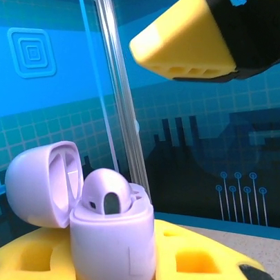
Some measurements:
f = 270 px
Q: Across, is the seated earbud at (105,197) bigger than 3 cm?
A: no
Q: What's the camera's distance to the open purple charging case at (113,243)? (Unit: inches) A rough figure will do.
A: 2 in from the camera.
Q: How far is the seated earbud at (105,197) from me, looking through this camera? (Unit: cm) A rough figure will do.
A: 6 cm, roughly.
